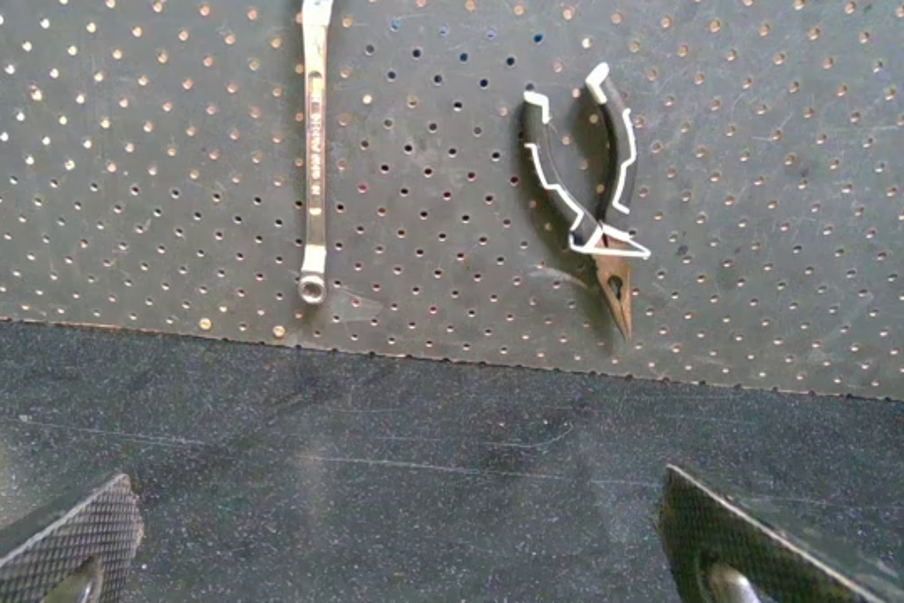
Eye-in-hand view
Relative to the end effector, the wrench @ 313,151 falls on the left.
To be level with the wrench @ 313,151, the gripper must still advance 250 millimeters.
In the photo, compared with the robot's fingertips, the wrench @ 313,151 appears higher.
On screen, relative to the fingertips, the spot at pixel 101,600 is lower.
